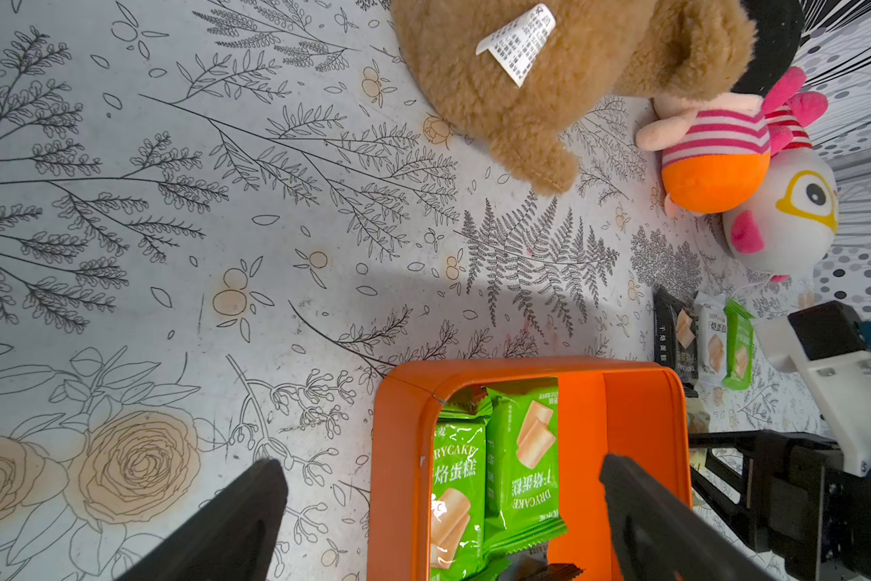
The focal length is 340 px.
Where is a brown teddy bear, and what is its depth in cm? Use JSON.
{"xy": [625, 39], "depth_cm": 15.3}
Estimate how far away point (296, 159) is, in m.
0.17
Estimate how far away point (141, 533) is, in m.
0.13
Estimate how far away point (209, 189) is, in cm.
15.3
